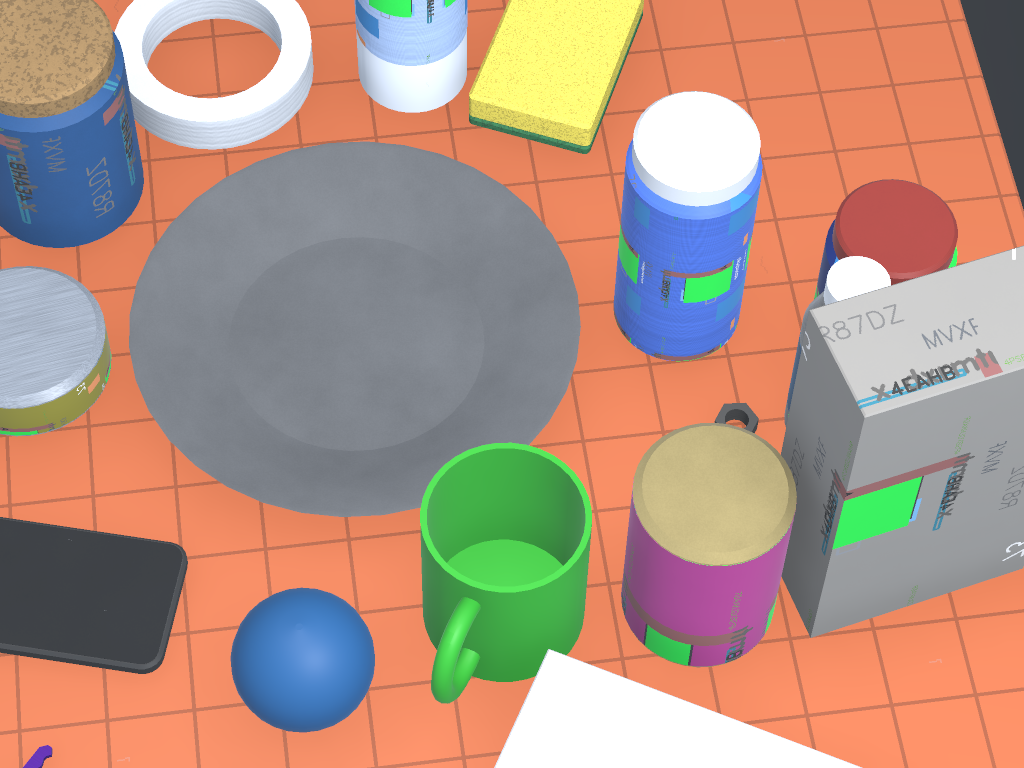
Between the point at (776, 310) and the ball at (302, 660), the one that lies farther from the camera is the point at (776, 310).
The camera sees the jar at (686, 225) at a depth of 4.0 ft.
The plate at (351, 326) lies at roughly 4.4 ft from the camera.
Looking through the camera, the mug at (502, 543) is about 4.2 ft away.
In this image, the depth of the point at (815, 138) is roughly 4.7 ft.
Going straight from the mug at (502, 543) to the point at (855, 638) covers 0.6 ft.
